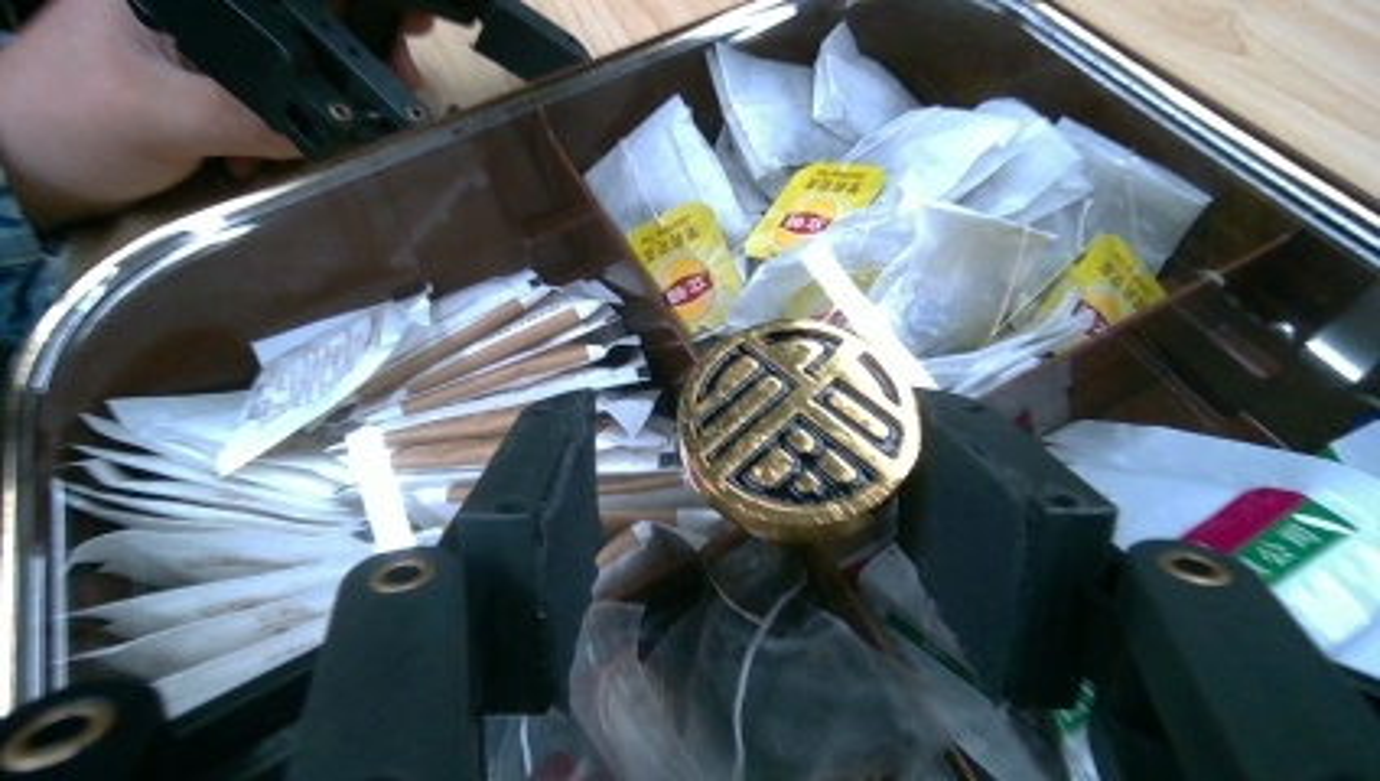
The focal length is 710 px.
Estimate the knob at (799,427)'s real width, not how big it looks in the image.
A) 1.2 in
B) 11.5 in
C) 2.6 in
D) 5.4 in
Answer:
A)
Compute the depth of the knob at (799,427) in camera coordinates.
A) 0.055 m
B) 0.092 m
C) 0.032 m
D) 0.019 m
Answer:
B)
